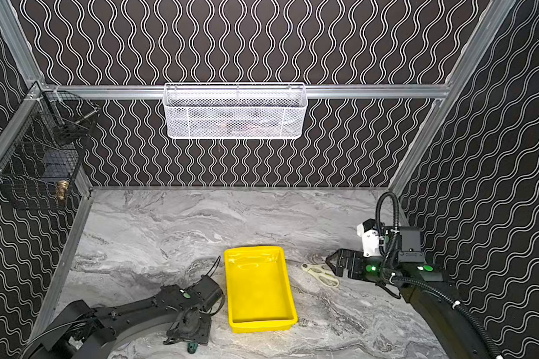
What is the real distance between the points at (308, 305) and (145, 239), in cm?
55.9
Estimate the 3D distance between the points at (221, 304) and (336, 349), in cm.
35.9
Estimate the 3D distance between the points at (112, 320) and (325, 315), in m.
0.637
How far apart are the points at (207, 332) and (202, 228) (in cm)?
41.5
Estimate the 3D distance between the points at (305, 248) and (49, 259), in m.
0.827
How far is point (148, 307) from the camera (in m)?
0.561
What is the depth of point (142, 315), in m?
0.537
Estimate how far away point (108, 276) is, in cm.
99.7
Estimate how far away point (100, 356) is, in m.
0.444
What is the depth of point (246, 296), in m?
0.939
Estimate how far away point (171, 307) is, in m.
0.599
